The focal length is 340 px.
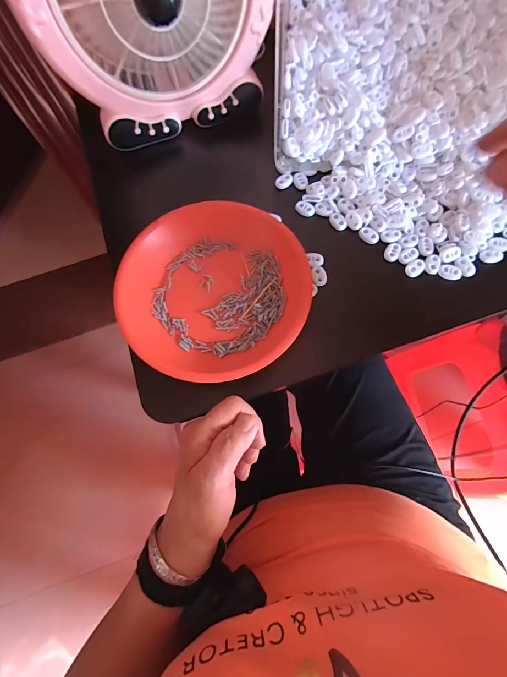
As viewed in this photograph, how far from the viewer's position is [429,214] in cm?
38.1

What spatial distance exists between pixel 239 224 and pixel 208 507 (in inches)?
11.33

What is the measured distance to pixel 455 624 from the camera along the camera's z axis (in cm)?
20.4

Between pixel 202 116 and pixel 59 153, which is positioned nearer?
pixel 202 116

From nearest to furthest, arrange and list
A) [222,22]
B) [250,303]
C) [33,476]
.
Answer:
[250,303]
[222,22]
[33,476]

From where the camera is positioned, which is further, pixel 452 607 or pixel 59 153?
pixel 59 153

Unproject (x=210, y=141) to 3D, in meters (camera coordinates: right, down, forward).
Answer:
(-0.060, -0.274, 0.471)

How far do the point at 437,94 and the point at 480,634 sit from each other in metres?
0.476

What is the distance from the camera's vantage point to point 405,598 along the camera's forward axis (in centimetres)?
22.6

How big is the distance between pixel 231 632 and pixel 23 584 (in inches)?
58.26

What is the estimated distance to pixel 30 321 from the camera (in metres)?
1.443

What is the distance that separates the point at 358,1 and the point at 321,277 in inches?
11.81

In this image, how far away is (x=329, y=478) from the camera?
1.577 ft

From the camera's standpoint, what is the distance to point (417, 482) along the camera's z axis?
1.393 ft

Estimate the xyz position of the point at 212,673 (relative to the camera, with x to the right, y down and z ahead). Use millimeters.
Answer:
(-25, 203, 206)

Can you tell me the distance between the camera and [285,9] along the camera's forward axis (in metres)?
0.373

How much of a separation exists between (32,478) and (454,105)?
1.665 meters

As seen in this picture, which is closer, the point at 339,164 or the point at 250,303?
the point at 250,303

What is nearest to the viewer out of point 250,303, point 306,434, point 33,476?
point 250,303

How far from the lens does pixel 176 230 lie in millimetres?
375

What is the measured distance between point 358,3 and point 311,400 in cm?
47.2

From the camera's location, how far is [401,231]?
1.237 ft

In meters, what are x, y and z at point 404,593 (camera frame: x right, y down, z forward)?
(0.103, 0.173, 0.232)
